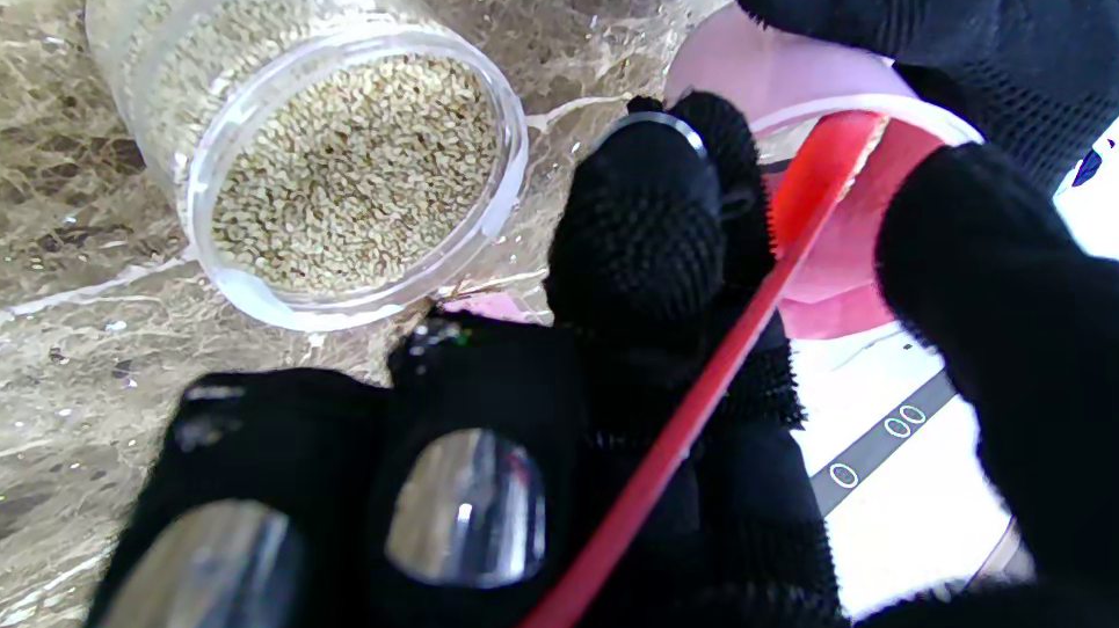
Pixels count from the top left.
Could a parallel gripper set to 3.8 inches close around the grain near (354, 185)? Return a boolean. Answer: True
